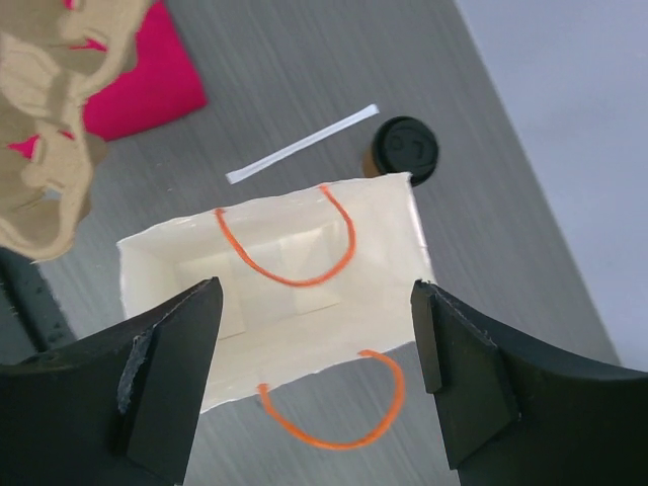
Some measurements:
**Question:** If the robot grabbed the white paper strip when it meant to grab the black lid, did it err to the left or right?
**Answer:** left

**Question:** If a cloth were dragged sideways across the view toward the left, which would be the final one it met, the white paper strip or the black lid?
**Answer:** the white paper strip

